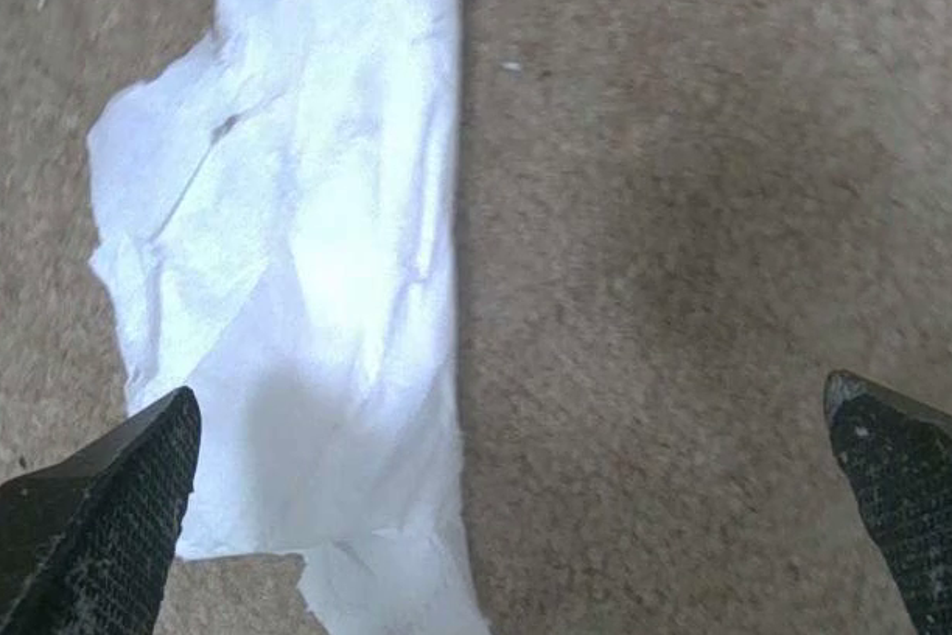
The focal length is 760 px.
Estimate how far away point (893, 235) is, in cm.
15.6
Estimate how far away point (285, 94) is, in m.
0.154
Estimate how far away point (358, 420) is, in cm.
15.3
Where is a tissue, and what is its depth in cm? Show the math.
Location: (315, 282)
Opposite edges: (120, 351), (456, 327)
Apparent span = sqrt((456 - 120)**2 + (351 - 327)**2) = 337 px
Real span ~ 7.3 cm
Distance = focal length * real span / apparent span = 760 * 7.3 / 337 = 16.5 cm
